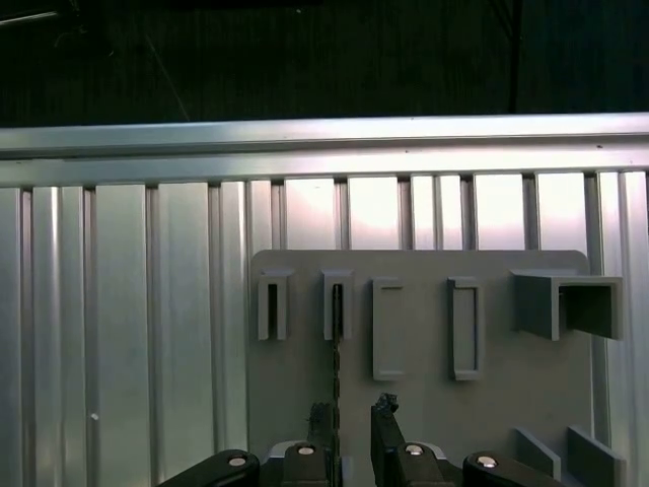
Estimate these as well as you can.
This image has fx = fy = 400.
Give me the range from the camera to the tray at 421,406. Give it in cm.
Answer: 24.2 centimeters from the camera.
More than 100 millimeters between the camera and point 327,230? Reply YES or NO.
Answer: YES
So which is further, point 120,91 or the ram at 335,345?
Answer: Point 120,91 is deeper.
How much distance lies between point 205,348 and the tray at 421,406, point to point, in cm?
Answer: Looks like 13.6 centimeters.
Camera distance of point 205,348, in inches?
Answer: Looks like 9.7 inches.
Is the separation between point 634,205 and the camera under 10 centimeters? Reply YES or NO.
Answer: NO
